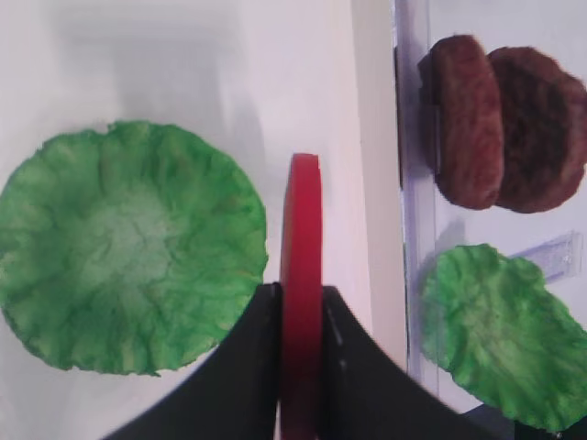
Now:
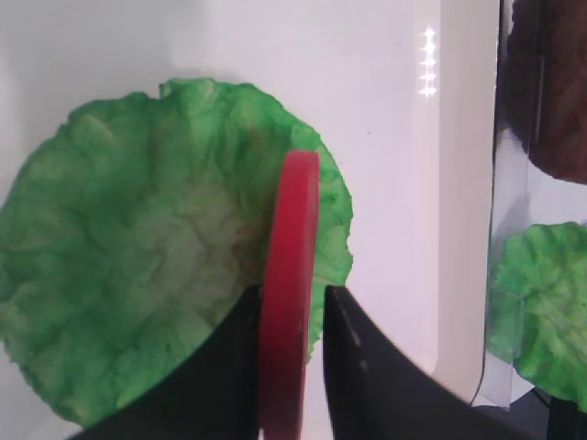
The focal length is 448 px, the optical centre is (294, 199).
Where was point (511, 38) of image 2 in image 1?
[420, 91]
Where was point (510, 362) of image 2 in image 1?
[444, 368]
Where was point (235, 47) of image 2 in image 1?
[177, 95]
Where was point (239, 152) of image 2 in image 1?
[169, 171]
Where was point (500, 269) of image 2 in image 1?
[429, 282]
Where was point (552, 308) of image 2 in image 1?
[475, 320]
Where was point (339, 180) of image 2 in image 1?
[254, 195]
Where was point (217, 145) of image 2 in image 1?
[151, 165]
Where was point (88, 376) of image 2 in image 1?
[52, 324]
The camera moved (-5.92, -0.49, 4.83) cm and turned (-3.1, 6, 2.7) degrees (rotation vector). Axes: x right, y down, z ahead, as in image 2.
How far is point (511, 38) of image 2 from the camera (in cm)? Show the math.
Same point in image 1: (420, 91)
Lens distortion: small
With the camera's turn undone = (420, 91) rotated by (3.1, -6, -2.7) degrees = (366, 63)
Parallax in x = 366 - 511 = -145 px
Pixels from centre = 366 - 294 = 72 px
Depth = (focal length * move right - pixels from centre * move ahead) / parallax = (448 * (-5.92) - 72 * 4.83) / (-145) = (-2652.16 - 347.76) / (-145) = -2999.92 / (-145) = 20.7 cm
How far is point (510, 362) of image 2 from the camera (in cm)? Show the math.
Same point in image 1: (444, 368)
Lens distortion: small
With the camera's turn undone = (444, 368) rotated by (3.1, -6, -2.7) degrees = (398, 331)
Parallax in x = 398 - 510 = -112 px
Pixels from centre = 398 - 294 = 104 px
Depth = (focal length * move right - pixels from centre * move ahead) / parallax = (448 * (-5.92) - 104 * 4.83) / (-112) = (-2652.16 - 502.32) / (-112) = -3154.48 / (-112) = 28.2 cm
